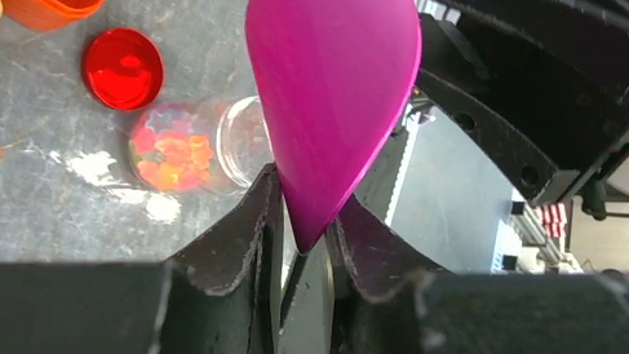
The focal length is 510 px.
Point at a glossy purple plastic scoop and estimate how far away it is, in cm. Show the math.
Position in the image: (332, 26)
Endpoints: (263, 107), (416, 70)
Apparent size = √((416 − 263)² + (107 − 70)²) = 157 px
Actual size ≈ 3.8 cm
Depth = focal length × actual size / apparent size = 510 × 3.8 / 157 = 12.3 cm
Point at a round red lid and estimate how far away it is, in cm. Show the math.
Position in the image: (123, 69)
Endpoints: (94, 39), (153, 99)
Apparent size = √((153 − 94)² + (99 − 39)²) = 84 px
Actual size ≈ 6.4 cm
Depth = focal length × actual size / apparent size = 510 × 6.4 / 84 = 38.9 cm
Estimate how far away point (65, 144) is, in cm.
36.4
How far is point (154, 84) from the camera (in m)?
0.412
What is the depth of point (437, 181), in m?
0.779
